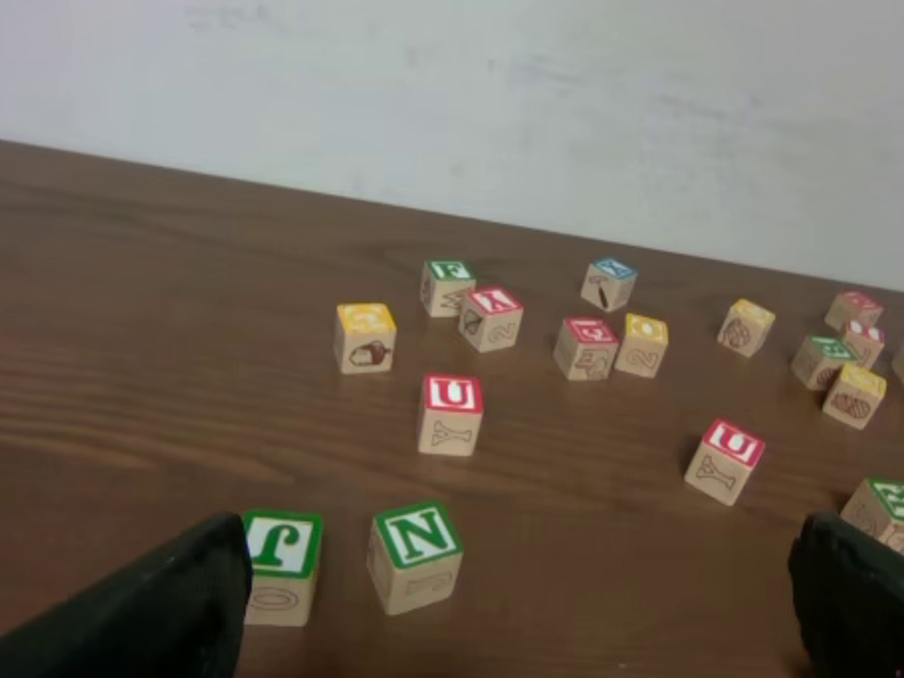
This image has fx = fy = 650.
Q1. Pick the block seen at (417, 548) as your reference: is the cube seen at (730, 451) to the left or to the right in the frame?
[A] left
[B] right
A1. [B] right

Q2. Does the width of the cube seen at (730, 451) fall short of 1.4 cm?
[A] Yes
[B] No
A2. [B] No

